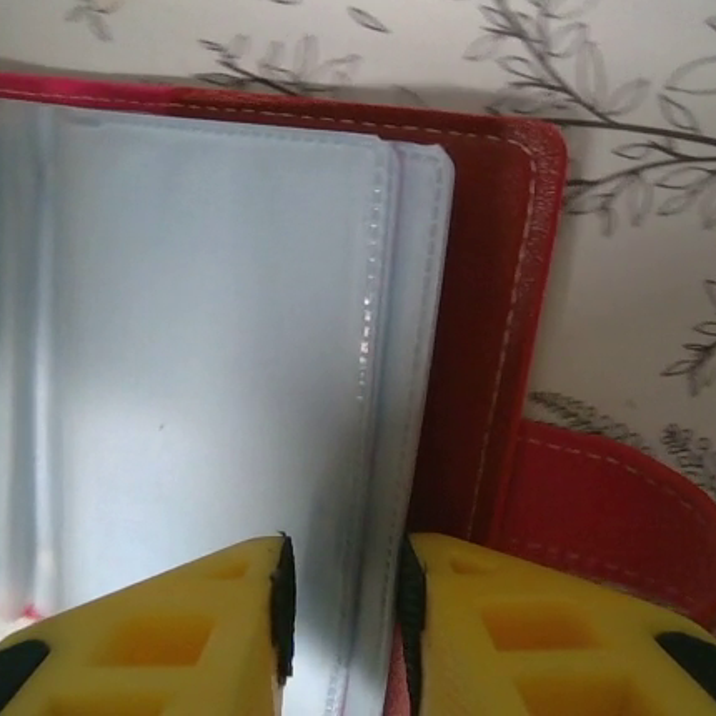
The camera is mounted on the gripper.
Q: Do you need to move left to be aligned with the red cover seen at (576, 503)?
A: No
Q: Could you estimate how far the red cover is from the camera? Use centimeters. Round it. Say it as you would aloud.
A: Nine centimetres
